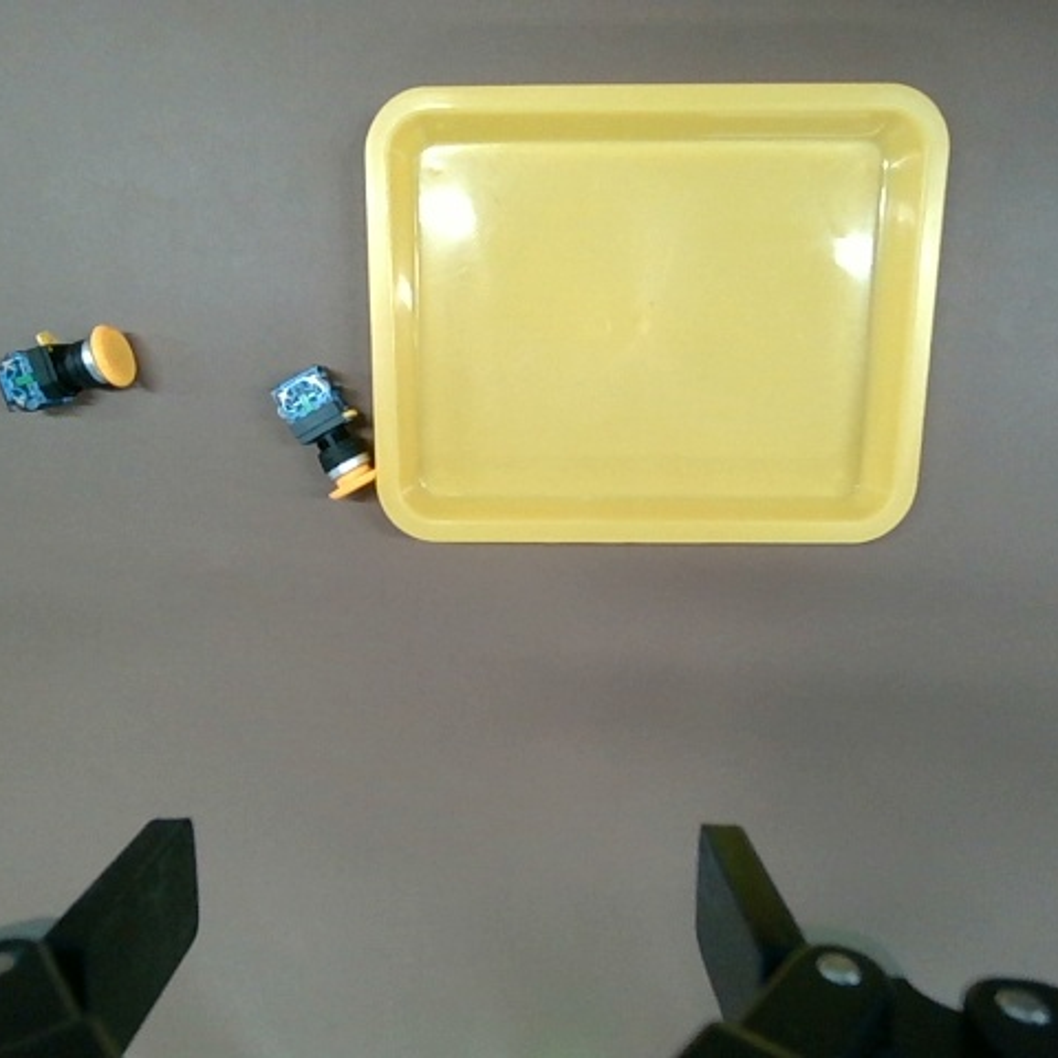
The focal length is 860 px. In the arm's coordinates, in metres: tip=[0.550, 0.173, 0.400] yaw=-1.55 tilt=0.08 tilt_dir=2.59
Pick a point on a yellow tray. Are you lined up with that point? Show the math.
Yellow tray: pixel (386, 311)
Where the gripper would land: (515, 515)
Offset right in the image ≈ -0.074 m
Offset up in the image ≈ 0.127 m
Image right, in the arm's axes = (cos(yaw), sin(yaw)) = (cos(-1.55), sin(-1.55)) = (0.021, -1.000)
Image up, in the arm's axes = (-sin(yaw), cos(yaw)) = (1.000, 0.021)
Move = offset right × image right + offset up × image up = -0.074 × (0.021, -1.000) + 0.127 × (1.000, 0.021) = (0.125, 0.077) m
New position = tip + move = (0.550, 0.173) + (0.125, 0.077) = (0.675, 0.250) m
Distance to move = √(0.125² + 0.077²) = 0.147 m
Lined up (within 0.02 m)? 0.147 ≥ 0.02, so no
